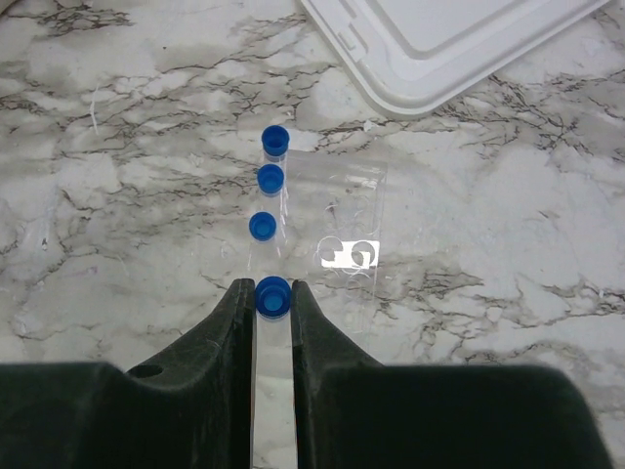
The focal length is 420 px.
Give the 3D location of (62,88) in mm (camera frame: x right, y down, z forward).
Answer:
(-178, -104, 291)

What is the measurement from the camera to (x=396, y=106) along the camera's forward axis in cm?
29.1

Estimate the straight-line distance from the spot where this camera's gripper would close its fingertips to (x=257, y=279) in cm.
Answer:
12.9

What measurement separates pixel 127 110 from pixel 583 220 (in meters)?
0.323

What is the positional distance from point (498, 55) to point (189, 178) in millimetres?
229

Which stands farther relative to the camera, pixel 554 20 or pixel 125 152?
pixel 554 20

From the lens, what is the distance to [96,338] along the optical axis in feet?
0.862

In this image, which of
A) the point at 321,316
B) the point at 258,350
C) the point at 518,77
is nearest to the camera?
the point at 321,316

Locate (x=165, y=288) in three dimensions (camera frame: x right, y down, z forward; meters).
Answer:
(-0.096, 0.035, 0.271)

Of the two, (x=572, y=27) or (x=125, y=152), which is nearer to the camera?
(x=125, y=152)

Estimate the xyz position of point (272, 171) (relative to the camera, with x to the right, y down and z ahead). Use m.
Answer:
(-0.019, -0.029, 0.198)

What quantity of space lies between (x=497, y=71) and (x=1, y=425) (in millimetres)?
348

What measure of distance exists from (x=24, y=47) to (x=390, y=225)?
291mm

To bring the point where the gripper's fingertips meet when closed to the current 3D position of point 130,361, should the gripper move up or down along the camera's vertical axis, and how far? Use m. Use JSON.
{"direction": "down", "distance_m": 0.061}

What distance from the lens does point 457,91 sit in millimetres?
296

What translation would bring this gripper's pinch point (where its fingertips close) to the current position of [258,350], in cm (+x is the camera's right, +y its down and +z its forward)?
(-2.1, 5.4, 11.9)

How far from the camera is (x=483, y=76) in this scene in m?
0.299

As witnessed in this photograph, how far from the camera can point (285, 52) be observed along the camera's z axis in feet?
1.001

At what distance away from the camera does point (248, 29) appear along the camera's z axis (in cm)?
30.7

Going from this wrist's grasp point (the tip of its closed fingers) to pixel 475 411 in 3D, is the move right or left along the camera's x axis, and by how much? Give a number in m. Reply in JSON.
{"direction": "right", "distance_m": 0.026}

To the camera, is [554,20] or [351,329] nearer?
[351,329]

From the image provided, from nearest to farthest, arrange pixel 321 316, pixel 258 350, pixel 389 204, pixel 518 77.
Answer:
pixel 321 316
pixel 258 350
pixel 389 204
pixel 518 77

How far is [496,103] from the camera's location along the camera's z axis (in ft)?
1.007

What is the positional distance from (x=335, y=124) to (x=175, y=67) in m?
0.122

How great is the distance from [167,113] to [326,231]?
0.138 metres

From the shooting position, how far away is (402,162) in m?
0.295

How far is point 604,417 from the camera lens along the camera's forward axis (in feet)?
0.895
